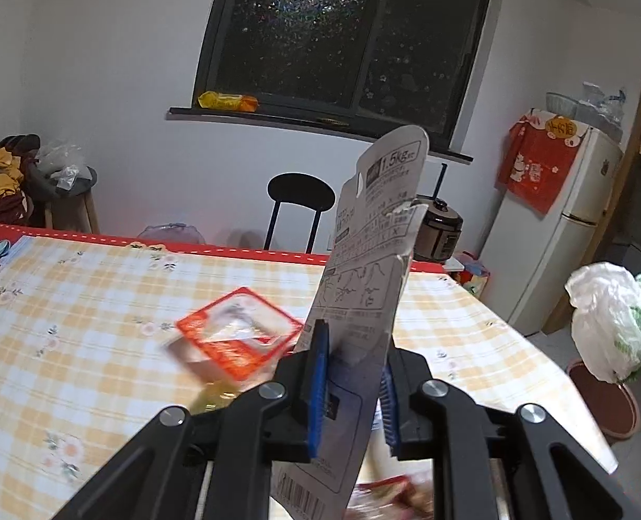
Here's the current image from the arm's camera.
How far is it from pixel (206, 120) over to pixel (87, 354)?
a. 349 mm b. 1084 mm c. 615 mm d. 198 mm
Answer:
b. 1084 mm
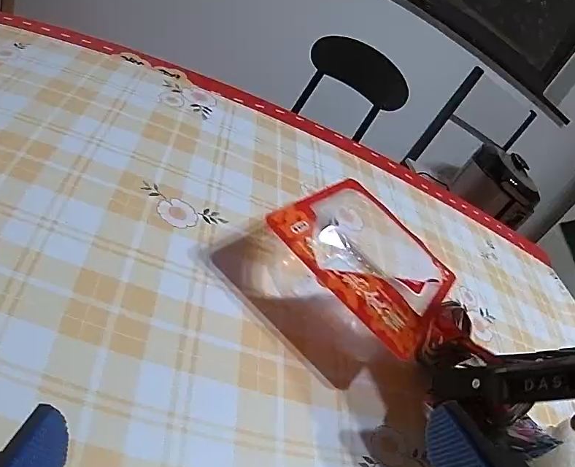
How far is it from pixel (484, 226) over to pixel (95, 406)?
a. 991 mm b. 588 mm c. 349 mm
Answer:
b. 588 mm
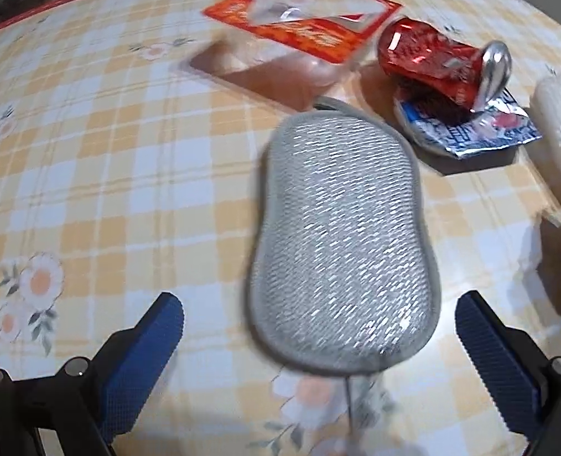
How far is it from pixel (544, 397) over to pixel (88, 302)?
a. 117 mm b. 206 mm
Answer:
b. 206 mm
